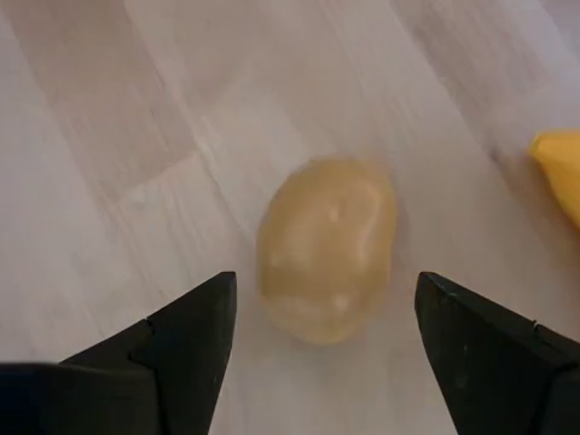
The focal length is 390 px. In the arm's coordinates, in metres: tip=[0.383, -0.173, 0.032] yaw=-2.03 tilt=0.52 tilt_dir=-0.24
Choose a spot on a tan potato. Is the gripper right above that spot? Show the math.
Tan potato: at (325, 247)
Where the gripper would land: (329, 289)
Offset right in the picture ≈ 0.000 m
Offset up in the picture ≈ 0.012 m
Picture right, in the arm's axes = (cos(yaw), sin(yaw)) = (cos(-2.03), sin(-2.03)) = (-0.443, -0.896)
Picture up, in the arm's axes = (-sin(yaw), cos(yaw)) = (0.896, -0.443)
Move = offset right · picture right + offset up · picture up = 0.000 · (-0.443, -0.896) + 0.012 · (0.896, -0.443) = (0.011, -0.005) m
Target = tip + move = (0.383, -0.173) + (0.011, -0.005) = (0.394, -0.178) m
Length of the move = √(0.011² + (-0.005)²) = 0.012 m
Lined up (within 0.02 m)? 0.012 < 0.02, so yes
